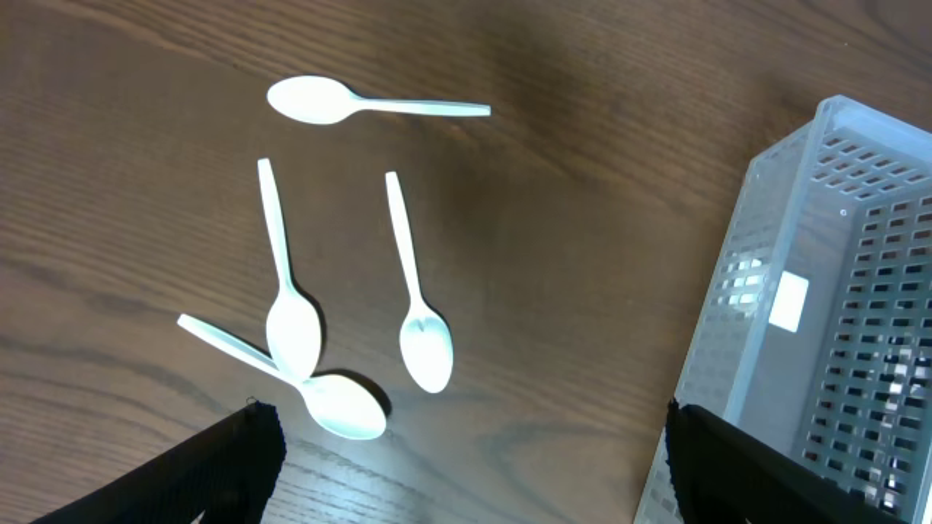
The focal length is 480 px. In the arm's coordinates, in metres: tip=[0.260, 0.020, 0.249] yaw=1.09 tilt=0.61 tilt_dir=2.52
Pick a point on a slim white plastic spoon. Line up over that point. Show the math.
Slim white plastic spoon: pixel (344, 408)
Where the gripper would land: (433, 357)
Error right in the image: about -0.062 m
Error up in the image: about -0.036 m
Image right, in the arm's axes = (cos(yaw), sin(yaw)) = (cos(1.09), sin(1.09)) = (0.462, 0.887)
Image up, in the arm's axes = (-sin(yaw), cos(yaw)) = (-0.887, 0.462)
Move = error right * image right + error up * image up = -0.062 * (0.462, 0.887) + (-0.036) * (-0.887, 0.462) = (0.003, -0.072) m
New position = tip + move = (0.260, 0.020) + (0.003, -0.072) = (0.263, -0.052) m
Length of the move = sqrt(0.003^2 + (-0.072)^2) = 0.072 m
Lined up already (within 0.02 m)? 0.072 >= 0.02, so no
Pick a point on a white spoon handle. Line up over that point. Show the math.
White spoon handle: pixel (267, 179)
Where the gripper would land: (433, 357)
Error right in the image: about -0.129 m
Error up in the image: about 0.131 m
Image right, in the arm's axes = (cos(yaw), sin(yaw)) = (cos(1.09), sin(1.09)) = (0.462, 0.887)
Image up, in the arm's axes = (-sin(yaw), cos(yaw)) = (-0.887, 0.462)
Move = error right * image right + error up * image up = -0.129 * (0.462, 0.887) + 0.131 * (-0.887, 0.462) = (-0.176, -0.054) m
New position = tip + move = (0.260, 0.020) + (-0.176, -0.054) = (0.084, -0.034) m
Length of the move = sqrt((-0.176)^2 + (-0.054)^2) = 0.184 m
Lined up already (within 0.02 m)? 0.184 >= 0.02, so no
